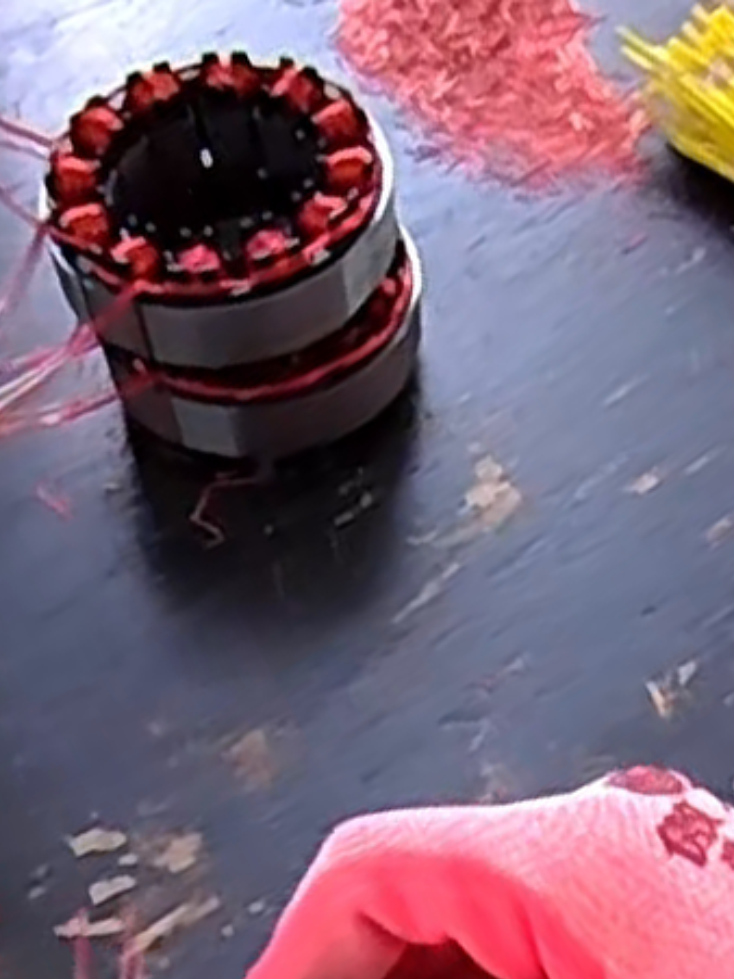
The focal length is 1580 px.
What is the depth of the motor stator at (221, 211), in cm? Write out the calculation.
Endpoints: (45, 211), (397, 211)
Real size ≈ 9.1 cm
Size in the image = 397 - 45 = 352 px
Distance from the camera = focal length × real size / size in the image = 1580 × 9.1 / 352 = 40.8 cm
